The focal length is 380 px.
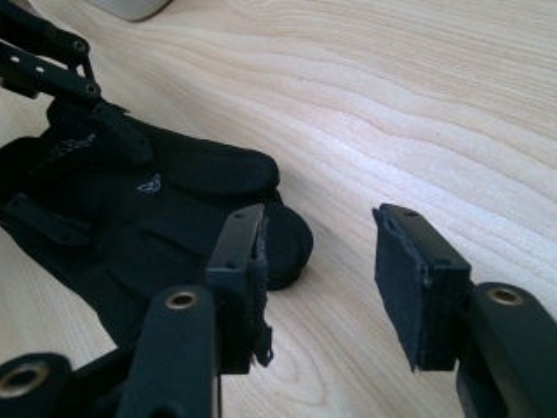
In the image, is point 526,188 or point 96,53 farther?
point 96,53

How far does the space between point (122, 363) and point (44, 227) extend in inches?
6.28

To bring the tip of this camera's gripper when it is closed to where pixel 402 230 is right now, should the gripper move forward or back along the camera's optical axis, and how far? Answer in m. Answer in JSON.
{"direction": "back", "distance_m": 0.027}

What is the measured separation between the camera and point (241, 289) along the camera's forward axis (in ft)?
0.235

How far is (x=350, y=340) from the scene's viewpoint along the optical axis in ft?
0.478

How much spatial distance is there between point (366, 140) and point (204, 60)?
0.144m

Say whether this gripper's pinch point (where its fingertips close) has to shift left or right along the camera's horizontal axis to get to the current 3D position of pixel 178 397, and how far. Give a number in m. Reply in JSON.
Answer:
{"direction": "left", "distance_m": 0.025}

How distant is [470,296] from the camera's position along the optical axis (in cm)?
6.9

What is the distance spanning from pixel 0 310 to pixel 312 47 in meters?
0.241

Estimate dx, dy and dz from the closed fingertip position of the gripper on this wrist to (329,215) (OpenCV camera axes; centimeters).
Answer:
(1.2, -0.4, 6.3)

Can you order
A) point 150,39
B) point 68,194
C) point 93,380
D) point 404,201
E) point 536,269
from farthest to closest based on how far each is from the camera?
point 150,39, point 68,194, point 404,201, point 536,269, point 93,380

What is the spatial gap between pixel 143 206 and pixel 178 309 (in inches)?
5.87

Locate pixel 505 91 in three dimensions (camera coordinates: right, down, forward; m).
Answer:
(0.106, -0.055, 0.172)

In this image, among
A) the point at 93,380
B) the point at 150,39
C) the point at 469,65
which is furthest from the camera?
the point at 150,39

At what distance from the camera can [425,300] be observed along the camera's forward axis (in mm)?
72

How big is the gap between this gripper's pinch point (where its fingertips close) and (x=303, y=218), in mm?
67

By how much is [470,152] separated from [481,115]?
0.068 feet

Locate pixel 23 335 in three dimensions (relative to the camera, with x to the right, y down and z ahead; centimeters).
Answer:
(-13.7, 6.8, 20.6)

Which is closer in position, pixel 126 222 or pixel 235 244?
pixel 235 244

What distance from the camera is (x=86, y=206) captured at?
221 millimetres

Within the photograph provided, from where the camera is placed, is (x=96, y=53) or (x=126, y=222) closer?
(x=126, y=222)

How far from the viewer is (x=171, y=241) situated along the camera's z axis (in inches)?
7.29

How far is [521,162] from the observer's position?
154 mm

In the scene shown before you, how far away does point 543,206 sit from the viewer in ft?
0.469

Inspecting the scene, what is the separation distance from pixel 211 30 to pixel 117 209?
0.157 metres

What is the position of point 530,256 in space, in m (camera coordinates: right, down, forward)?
(0.093, 0.018, 0.137)

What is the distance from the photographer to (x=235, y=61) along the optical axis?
255 mm
